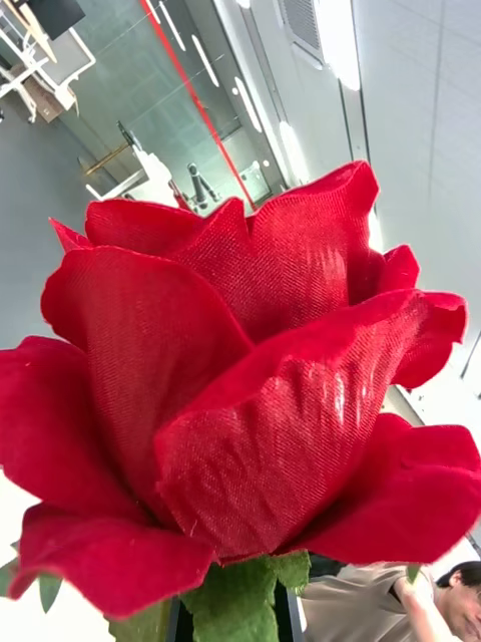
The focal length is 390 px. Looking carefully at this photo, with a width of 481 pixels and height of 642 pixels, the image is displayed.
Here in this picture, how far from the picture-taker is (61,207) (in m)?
3.620

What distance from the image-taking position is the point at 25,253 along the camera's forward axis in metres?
2.581

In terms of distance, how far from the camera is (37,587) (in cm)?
50.0

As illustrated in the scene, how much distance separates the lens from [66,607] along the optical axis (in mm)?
520

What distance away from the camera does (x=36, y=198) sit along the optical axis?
10.604ft

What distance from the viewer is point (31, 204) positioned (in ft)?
10.097

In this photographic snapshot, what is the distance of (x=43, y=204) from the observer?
3276 mm

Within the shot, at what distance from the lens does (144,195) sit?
440.8 centimetres

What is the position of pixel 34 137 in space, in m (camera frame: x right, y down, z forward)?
(-2.111, -1.902, 4.030)

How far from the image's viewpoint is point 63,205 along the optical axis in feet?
12.103

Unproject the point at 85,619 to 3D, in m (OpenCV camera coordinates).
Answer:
(-0.209, 0.409, 0.533)

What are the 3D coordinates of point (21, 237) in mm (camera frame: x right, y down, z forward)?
(-1471, -571, 2647)
